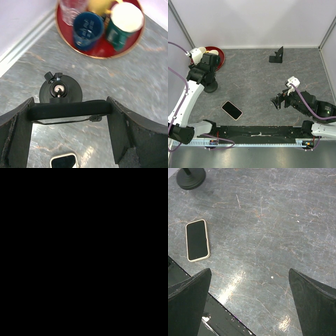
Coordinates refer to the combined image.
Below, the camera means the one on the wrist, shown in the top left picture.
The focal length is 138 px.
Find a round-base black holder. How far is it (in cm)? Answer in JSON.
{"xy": [60, 91], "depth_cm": 24.4}
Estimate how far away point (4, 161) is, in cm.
7.7
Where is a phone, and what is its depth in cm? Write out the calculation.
Location: (63, 162)
Opposite edges: (50, 160), (76, 160)
Span in the image = 76 - 50 = 26 px
Actual span ~ 7.3 cm
Depth = focal length * actual span / span in the image = 138 * 7.3 / 26 = 38.7 cm
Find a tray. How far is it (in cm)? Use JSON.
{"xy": [99, 56], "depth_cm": 44.6}
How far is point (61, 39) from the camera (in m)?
0.46
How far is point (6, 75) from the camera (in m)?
0.43
